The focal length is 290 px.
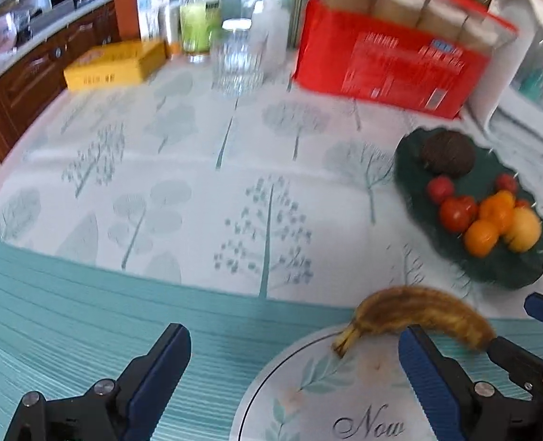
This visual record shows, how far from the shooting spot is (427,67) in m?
0.331

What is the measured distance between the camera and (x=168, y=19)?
1.358 ft

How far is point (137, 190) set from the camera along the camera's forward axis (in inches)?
11.24

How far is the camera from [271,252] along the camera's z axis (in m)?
0.252

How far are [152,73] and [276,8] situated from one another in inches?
9.30

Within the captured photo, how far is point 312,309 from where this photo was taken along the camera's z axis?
0.733 feet

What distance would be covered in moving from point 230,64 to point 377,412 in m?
0.456

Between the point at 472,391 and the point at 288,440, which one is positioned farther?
the point at 288,440

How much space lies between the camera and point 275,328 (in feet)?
0.701

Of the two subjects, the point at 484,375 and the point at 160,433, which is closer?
the point at 160,433

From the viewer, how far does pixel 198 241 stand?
0.835ft

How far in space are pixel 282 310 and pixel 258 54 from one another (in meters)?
0.362

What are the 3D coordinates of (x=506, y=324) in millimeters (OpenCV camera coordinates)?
(245, 102, 215)

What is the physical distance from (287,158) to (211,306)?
182 mm

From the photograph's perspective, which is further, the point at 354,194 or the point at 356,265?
the point at 354,194

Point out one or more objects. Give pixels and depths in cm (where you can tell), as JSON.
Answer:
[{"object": "clear glass", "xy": [239, 57]}, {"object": "bottle", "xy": [199, 10], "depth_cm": 38.5}, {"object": "yellow box", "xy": [116, 67], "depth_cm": 39.3}]

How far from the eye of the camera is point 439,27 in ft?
0.914

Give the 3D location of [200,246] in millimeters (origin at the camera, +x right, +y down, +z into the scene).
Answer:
(-63, 23, 251)
